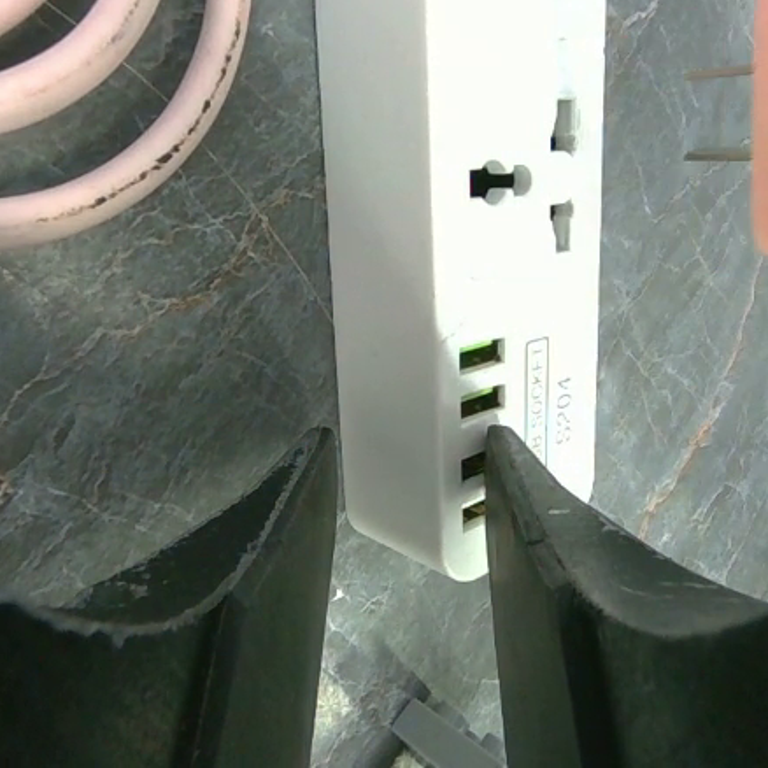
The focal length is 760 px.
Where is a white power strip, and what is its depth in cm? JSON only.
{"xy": [456, 9], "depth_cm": 12.5}
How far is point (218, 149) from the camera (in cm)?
13.3
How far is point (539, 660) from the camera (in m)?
0.08
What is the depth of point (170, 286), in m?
0.13
